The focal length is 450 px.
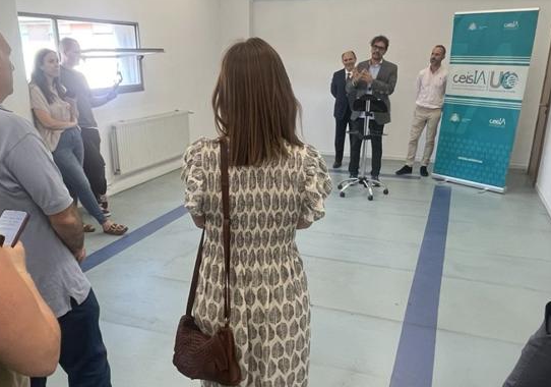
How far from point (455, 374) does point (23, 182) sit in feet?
7.01

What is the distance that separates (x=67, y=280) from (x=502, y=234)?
3752mm

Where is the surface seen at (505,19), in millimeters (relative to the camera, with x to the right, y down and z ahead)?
(2577, -1939, 5145)

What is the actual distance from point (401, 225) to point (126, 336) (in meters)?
2.69

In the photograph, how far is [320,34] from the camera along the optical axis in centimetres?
687

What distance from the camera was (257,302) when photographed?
1.32 metres

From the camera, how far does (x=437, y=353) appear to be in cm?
245

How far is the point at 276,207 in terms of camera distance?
1.25 meters

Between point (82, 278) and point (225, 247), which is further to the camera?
point (82, 278)

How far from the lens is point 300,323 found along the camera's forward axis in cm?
139

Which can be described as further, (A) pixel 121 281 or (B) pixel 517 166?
(B) pixel 517 166

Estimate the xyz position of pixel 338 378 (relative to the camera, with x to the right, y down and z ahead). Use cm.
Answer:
(31, 92, 227)

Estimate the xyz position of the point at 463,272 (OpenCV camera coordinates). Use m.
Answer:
(1.37, 0.58, 3.35)

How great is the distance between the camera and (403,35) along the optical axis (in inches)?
255

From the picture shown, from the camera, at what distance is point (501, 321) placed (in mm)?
2742

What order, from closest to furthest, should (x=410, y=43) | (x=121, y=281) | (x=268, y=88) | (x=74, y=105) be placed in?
1. (x=268, y=88)
2. (x=121, y=281)
3. (x=74, y=105)
4. (x=410, y=43)

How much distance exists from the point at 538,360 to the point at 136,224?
3649 mm

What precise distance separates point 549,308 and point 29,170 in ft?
5.09

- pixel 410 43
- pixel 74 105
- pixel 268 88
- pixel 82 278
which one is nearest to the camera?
pixel 268 88

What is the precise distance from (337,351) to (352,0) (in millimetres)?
5535

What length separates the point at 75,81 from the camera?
12.8 ft

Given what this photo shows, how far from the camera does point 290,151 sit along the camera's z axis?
4.13 feet

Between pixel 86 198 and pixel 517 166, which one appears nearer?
pixel 86 198
